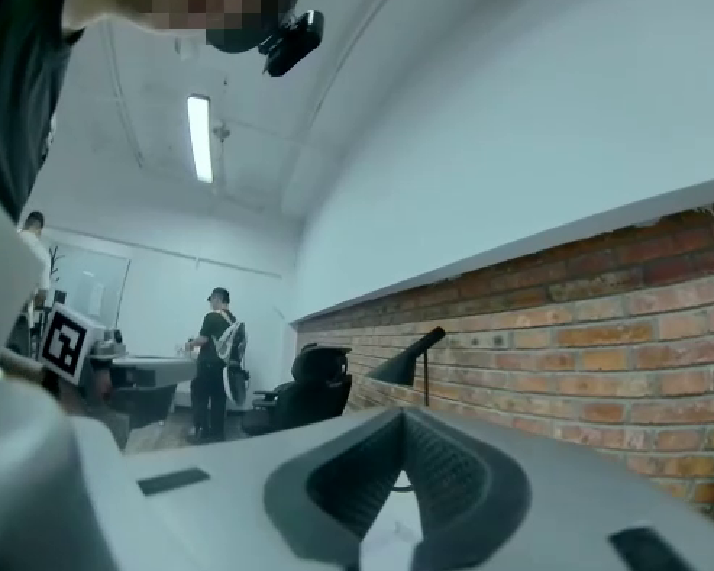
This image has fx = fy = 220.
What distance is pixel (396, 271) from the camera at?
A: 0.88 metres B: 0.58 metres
A: 0.88 metres
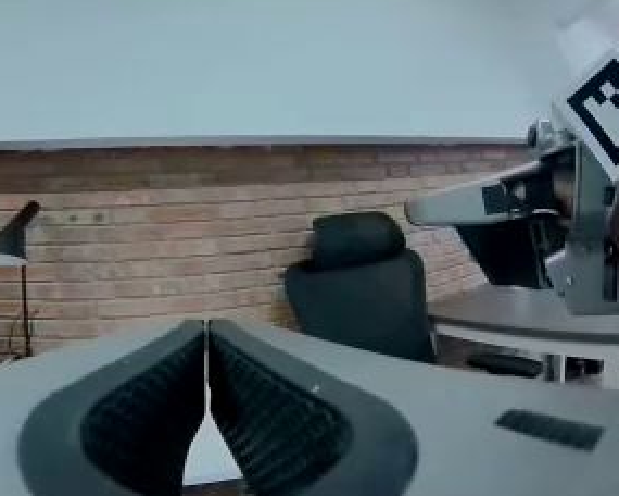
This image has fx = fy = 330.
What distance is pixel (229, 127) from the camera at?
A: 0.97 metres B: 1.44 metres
A: 0.97 metres
